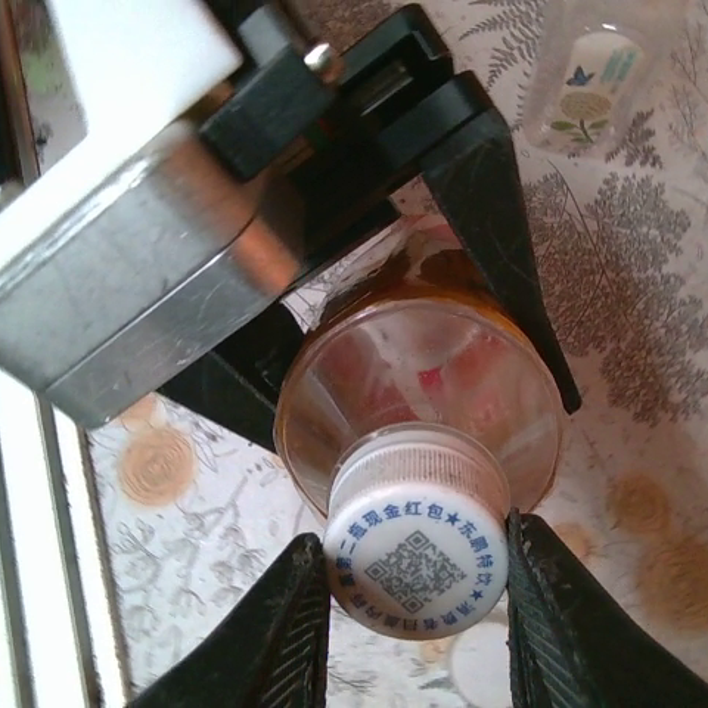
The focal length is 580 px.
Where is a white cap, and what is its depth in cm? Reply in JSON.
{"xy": [415, 537], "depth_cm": 8.6}
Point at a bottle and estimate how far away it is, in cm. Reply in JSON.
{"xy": [601, 47], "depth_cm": 25.1}
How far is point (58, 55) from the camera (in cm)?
35.3
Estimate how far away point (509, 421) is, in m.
0.124
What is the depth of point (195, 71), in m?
0.067
